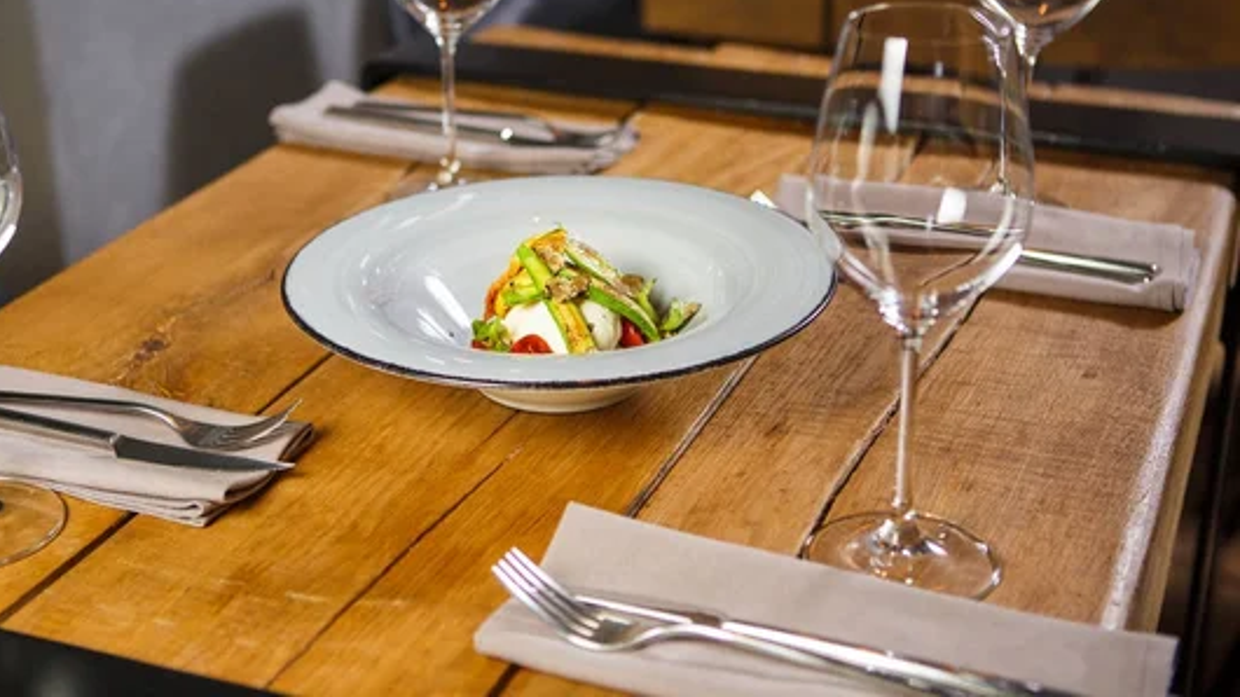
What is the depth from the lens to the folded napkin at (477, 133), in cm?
139.1
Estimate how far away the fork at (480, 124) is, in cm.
138.8
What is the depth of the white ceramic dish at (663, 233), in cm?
103.9
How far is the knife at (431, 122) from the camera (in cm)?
140.1
